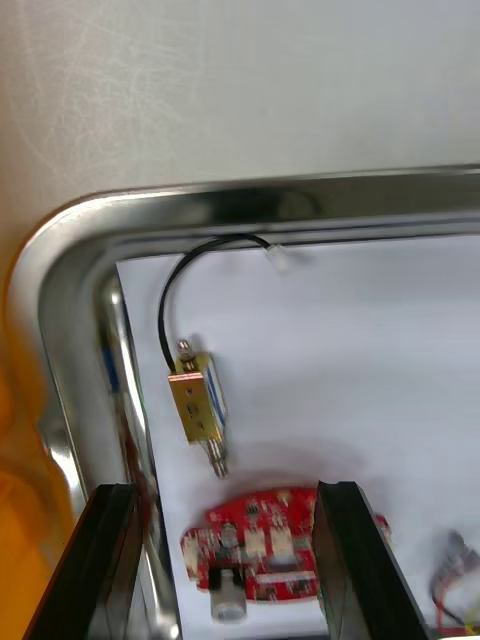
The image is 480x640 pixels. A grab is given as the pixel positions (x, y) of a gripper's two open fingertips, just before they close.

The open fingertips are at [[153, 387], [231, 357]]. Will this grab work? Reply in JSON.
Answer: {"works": true}

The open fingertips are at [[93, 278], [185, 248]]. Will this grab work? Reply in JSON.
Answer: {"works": false, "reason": "misses"}

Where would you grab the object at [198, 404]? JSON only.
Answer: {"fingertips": [[146, 385], [242, 361]]}

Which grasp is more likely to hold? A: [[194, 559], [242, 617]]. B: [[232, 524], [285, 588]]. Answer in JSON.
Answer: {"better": "A", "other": "misses"}

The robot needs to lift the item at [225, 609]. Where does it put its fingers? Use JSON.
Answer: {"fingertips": [[184, 588], [269, 586]]}

